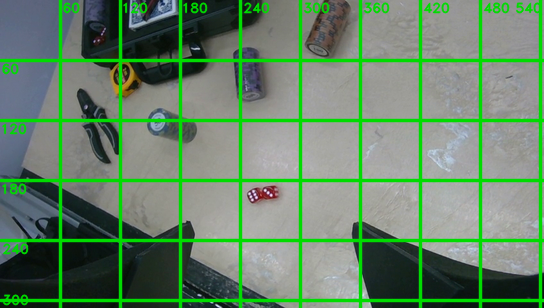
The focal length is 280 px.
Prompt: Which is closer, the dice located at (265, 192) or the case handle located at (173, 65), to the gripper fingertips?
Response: The dice

